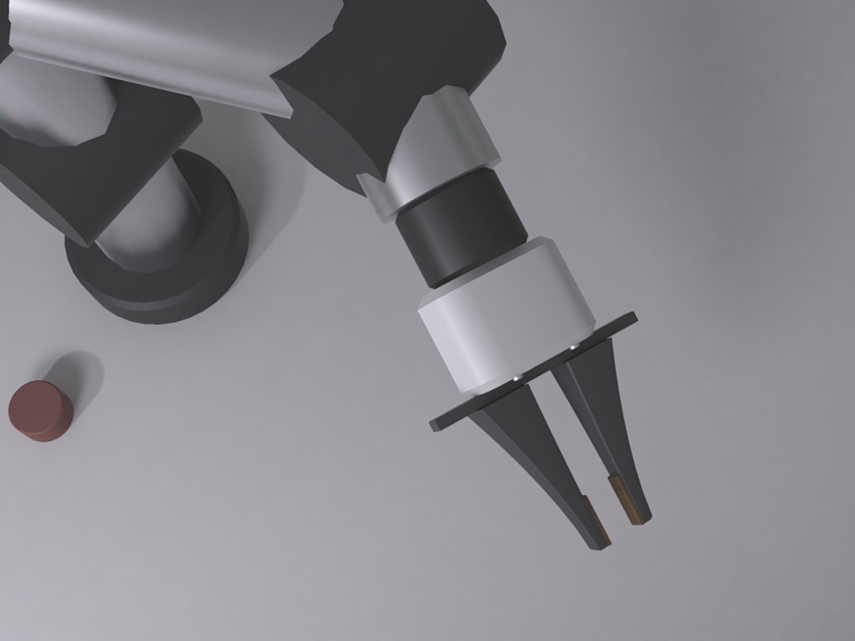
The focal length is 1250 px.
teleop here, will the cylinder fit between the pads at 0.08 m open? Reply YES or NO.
YES

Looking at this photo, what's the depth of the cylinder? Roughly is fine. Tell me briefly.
Maybe 0.79 m.

